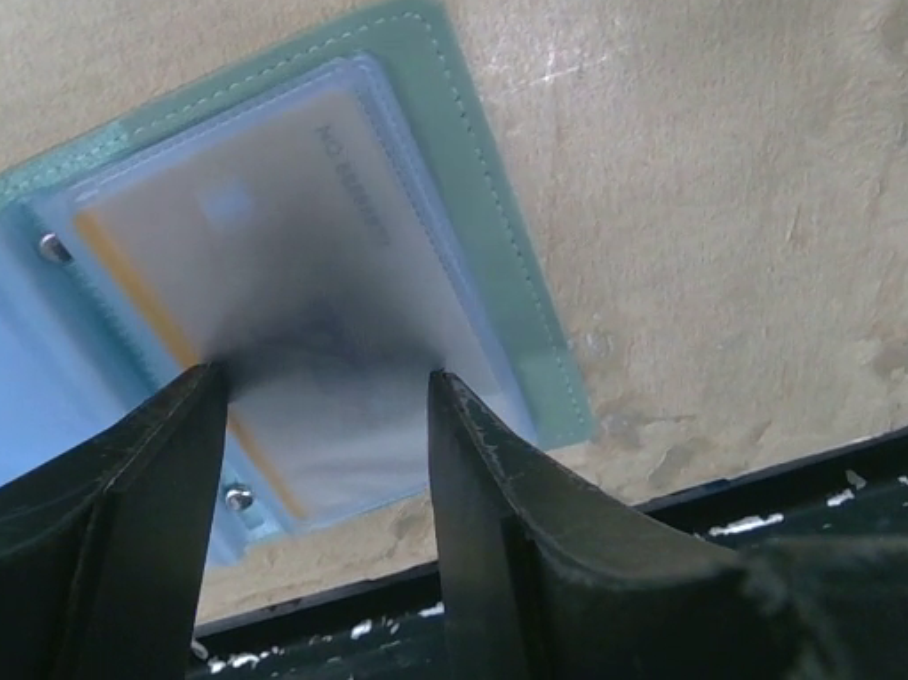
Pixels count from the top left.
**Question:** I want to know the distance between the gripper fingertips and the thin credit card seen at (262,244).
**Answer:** 3.0cm

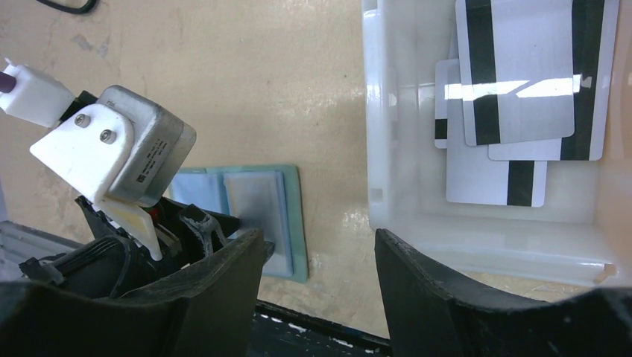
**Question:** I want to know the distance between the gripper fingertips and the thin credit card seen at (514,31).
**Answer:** 15.5cm

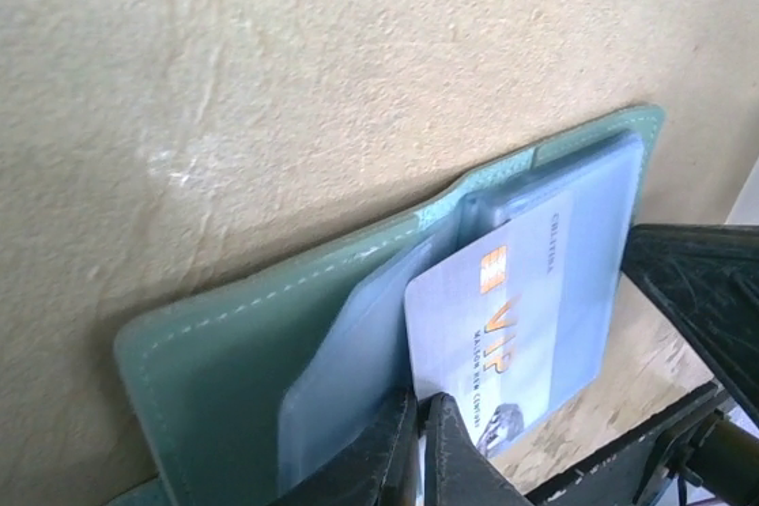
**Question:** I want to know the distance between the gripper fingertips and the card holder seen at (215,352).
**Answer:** 6.0cm

